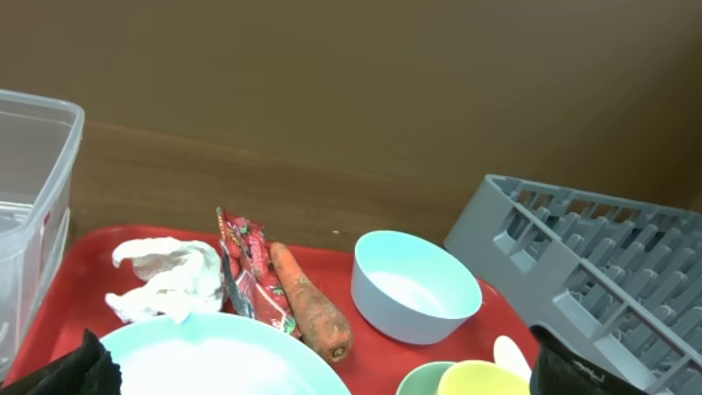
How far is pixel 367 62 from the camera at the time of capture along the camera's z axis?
1.958 ft

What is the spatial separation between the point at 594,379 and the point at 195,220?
40.2 centimetres

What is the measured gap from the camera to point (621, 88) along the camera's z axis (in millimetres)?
731

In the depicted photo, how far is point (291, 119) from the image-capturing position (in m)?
0.61

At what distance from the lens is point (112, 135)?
51.8 centimetres

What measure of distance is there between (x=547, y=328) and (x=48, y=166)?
18.25 inches

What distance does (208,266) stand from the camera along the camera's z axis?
1.028ft

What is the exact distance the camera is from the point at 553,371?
8.8 centimetres

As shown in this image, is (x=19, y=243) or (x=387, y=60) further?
(x=387, y=60)

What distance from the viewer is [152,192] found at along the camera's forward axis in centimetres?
44.2

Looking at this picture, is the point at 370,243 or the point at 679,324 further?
the point at 679,324

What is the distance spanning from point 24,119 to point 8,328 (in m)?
0.17

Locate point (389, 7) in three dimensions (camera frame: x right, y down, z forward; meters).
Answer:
(0.048, -0.244, 0.567)

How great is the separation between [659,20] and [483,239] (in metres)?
0.48

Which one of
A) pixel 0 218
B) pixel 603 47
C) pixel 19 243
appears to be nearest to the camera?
pixel 19 243

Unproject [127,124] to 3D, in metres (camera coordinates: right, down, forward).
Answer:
(-0.293, -0.095, 0.553)

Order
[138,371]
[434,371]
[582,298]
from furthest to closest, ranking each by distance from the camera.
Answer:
[582,298] → [434,371] → [138,371]

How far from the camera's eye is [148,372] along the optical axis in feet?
0.85

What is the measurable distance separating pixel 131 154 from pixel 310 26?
0.888 ft

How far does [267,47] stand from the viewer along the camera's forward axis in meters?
0.55

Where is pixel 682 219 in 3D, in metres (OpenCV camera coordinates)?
(0.500, 0.034, 0.677)

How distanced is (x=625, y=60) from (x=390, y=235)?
1.762ft

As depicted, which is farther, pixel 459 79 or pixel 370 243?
pixel 459 79
